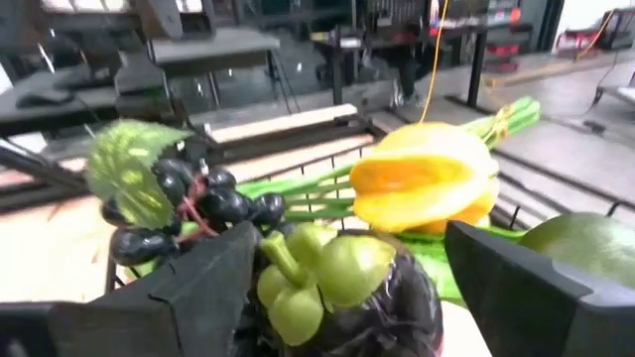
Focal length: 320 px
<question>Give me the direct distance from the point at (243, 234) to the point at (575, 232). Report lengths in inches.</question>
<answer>Straight-line distance, the point at (243, 234) to the point at (575, 232): 6.2 inches.</answer>
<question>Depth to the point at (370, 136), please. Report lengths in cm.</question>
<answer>In this image, the depth of the point at (370, 136) is roughly 60.6 centimetres.</answer>
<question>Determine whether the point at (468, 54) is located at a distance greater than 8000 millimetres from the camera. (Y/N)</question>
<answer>N.</answer>
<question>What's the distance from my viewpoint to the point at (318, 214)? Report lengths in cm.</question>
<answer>The z-distance from the camera to the point at (318, 214) is 24.8 centimetres.</answer>
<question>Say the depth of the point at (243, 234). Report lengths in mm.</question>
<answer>In camera coordinates, the point at (243, 234) has a depth of 94 millimetres.</answer>
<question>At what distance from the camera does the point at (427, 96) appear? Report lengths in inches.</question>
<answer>From the viewpoint of this photo, the point at (427, 96) is 117.1 inches away.</answer>
